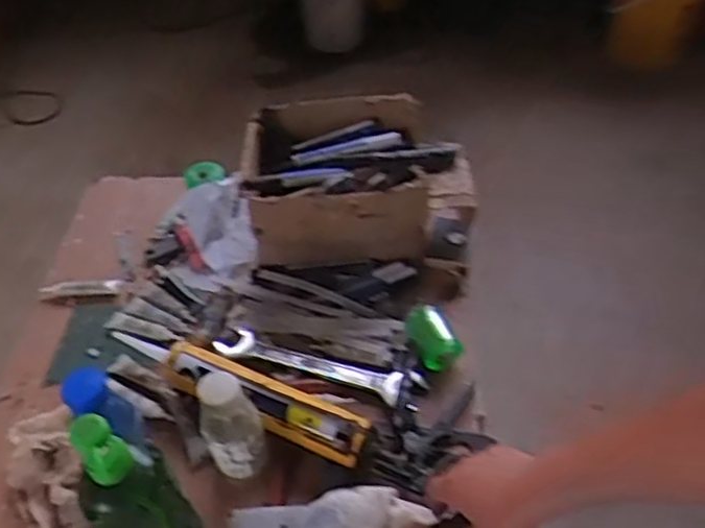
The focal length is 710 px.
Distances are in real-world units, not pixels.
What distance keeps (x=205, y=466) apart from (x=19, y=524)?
0.21m

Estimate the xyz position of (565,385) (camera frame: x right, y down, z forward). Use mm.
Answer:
(596, 341, 2036)

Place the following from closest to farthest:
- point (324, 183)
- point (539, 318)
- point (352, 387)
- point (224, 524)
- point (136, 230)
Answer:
1. point (224, 524)
2. point (352, 387)
3. point (324, 183)
4. point (136, 230)
5. point (539, 318)

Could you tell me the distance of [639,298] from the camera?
83.58 inches

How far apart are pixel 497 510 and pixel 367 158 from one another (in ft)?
1.75

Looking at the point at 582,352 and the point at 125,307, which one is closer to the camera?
the point at 125,307

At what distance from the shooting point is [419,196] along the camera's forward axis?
2.947ft

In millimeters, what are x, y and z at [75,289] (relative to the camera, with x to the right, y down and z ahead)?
(-386, 36, 970)

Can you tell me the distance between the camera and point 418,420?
0.83m

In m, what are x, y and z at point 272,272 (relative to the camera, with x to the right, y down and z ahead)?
(-0.110, 0.012, 0.966)

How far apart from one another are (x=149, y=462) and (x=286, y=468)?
20.8cm

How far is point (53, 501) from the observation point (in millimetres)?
712

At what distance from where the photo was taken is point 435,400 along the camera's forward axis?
2.759 ft

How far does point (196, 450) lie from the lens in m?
0.79

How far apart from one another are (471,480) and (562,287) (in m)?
1.53

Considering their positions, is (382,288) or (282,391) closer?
(282,391)

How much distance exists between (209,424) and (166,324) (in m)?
0.24

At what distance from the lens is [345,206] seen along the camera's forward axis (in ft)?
2.87

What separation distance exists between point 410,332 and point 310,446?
205 mm

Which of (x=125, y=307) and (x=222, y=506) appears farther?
(x=125, y=307)

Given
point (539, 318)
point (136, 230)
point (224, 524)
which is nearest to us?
point (224, 524)

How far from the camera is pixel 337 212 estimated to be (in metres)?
0.88

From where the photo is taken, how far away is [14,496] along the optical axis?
0.76 metres
